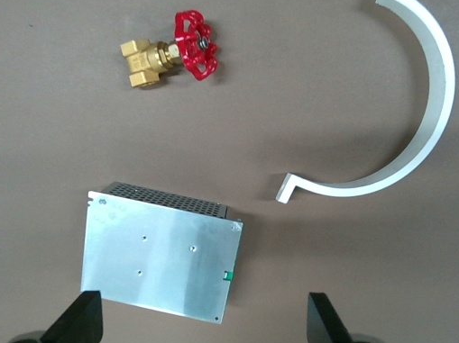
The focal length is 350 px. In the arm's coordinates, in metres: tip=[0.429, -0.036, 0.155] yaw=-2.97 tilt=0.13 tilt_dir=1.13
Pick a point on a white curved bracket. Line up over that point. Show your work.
White curved bracket: at (422, 131)
Spot straight below the gripper: (225, 225)
Gap right in the picture: about 0.161 m
Gap up in the picture: about 0.073 m
Picture right, in the arm's axes = (cos(yaw), sin(yaw)) = (cos(-2.97), sin(-2.97)) = (-0.985, -0.171)
Picture up, in the arm's axes = (-sin(yaw), cos(yaw)) = (0.171, -0.985)
Move = gap right * picture right + gap up * picture up = 0.161 * (-0.985, -0.171) + 0.073 * (0.171, -0.985) = (-0.146, -0.099) m
New position = tip + move = (0.429, -0.036) + (-0.146, -0.099) = (0.283, -0.135) m
Length of the move = sqrt((-0.146)^2 + (-0.099)^2) = 0.176 m
Already lined up (within 0.02 m)? 0.176 >= 0.02, so no
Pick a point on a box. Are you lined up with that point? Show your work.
Box: at (161, 261)
Spot straight below the gripper: (225, 225)
Gap right in the picture: about -0.055 m
Gap up in the picture: about -0.032 m
Picture right, in the arm's axes = (cos(yaw), sin(yaw)) = (cos(-2.97), sin(-2.97)) = (-0.985, -0.171)
Picture up, in the arm's axes = (-sin(yaw), cos(yaw)) = (0.171, -0.985)
Move = gap right * picture right + gap up * picture up = -0.055 * (-0.985, -0.171) + (-0.032) * (0.171, -0.985) = (0.049, 0.041) m
New position = tip + move = (0.429, -0.036) + (0.049, 0.041) = (0.478, 0.005) m
Length of the move = sqrt(0.049^2 + 0.041^2) = 0.064 m
Lined up (within 0.02 m)? 0.064 >= 0.02, so no
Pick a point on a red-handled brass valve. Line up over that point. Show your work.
Red-handled brass valve: at (172, 51)
Spot straight below the gripper: (225, 225)
Gap right in the picture: about -0.038 m
Gap up in the picture: about 0.138 m
Picture right, in the arm's axes = (cos(yaw), sin(yaw)) = (cos(-2.97), sin(-2.97)) = (-0.985, -0.171)
Picture up, in the arm's axes = (-sin(yaw), cos(yaw)) = (0.171, -0.985)
Move = gap right * picture right + gap up * picture up = -0.038 * (-0.985, -0.171) + 0.138 * (0.171, -0.985) = (0.061, -0.129) m
New position = tip + move = (0.429, -0.036) + (0.061, -0.129) = (0.490, -0.165) m
Length of the move = sqrt(0.061^2 + (-0.129)^2) = 0.143 m
Already lined up (within 0.02 m)? 0.143 >= 0.02, so no
